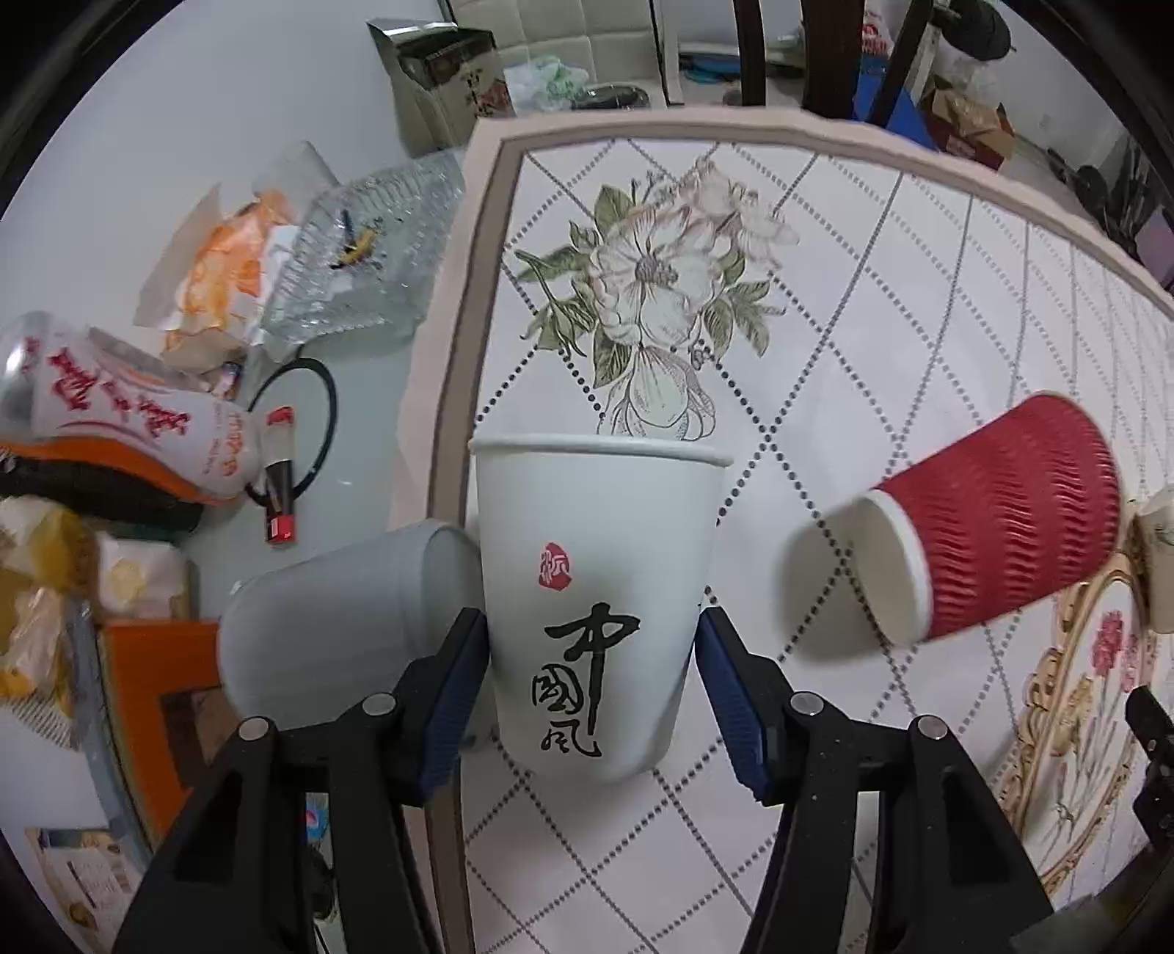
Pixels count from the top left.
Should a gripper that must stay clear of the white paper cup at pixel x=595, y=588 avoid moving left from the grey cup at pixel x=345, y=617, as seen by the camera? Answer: no
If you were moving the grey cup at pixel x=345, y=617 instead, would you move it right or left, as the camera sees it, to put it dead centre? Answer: right
